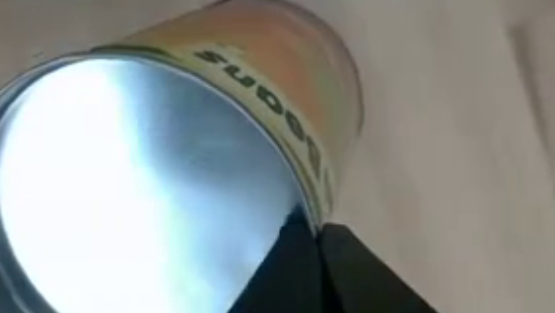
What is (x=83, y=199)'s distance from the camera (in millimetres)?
128

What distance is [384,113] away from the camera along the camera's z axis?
0.289 meters

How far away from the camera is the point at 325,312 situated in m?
0.083

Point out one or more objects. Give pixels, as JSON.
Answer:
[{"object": "orange-and-yellow labelled can", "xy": [166, 191]}]

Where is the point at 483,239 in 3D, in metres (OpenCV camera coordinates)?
(0.095, 0.038, 0.304)

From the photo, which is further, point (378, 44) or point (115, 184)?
point (378, 44)

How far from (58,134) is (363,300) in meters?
0.075

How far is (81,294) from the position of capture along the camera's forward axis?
0.434 ft

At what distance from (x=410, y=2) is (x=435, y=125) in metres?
0.055

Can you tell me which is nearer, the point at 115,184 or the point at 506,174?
the point at 115,184

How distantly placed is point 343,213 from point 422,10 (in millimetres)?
97

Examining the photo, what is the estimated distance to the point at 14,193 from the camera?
129mm

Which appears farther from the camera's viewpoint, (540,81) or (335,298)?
(540,81)

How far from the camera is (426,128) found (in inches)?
11.51

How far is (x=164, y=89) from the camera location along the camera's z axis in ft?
0.401

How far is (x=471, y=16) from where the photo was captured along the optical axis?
285 mm

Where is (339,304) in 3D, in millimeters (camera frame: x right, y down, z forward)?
(7, 18, 78)

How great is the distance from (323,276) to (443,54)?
21.9cm
